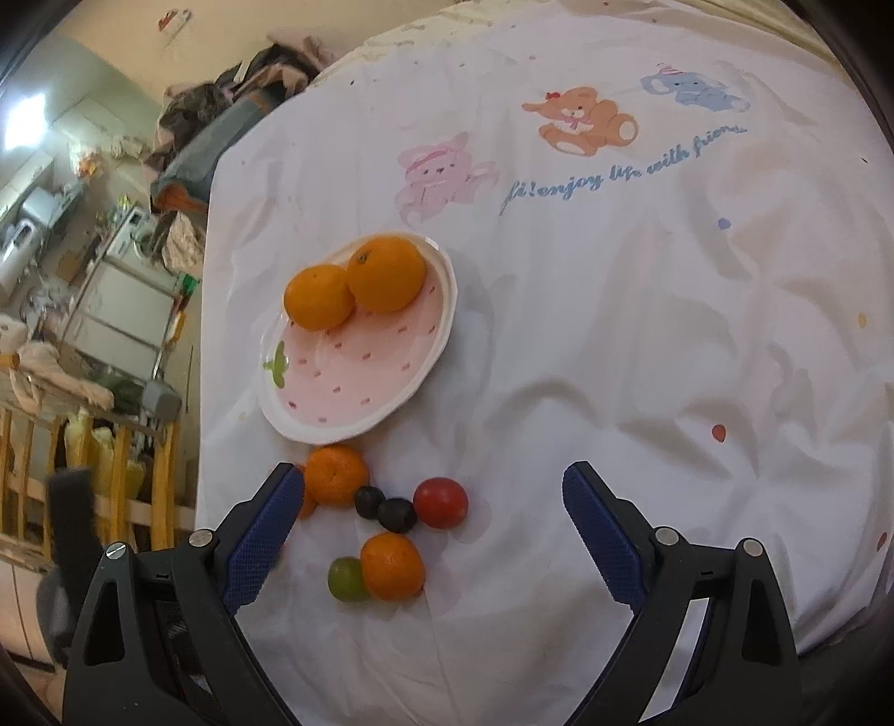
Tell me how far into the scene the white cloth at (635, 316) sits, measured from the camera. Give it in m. It's roughly 0.177 m from the lens.
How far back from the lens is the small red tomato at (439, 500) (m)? The camera is 0.180 m from the small red tomato at (439, 500).
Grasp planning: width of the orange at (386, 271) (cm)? 6.0 cm, roughly.
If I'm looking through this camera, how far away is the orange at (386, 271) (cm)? 24.1 cm.
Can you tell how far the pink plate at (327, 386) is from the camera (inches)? I'd say 11.0 in.
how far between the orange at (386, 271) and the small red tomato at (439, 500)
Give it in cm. I'd say 16.1 cm.
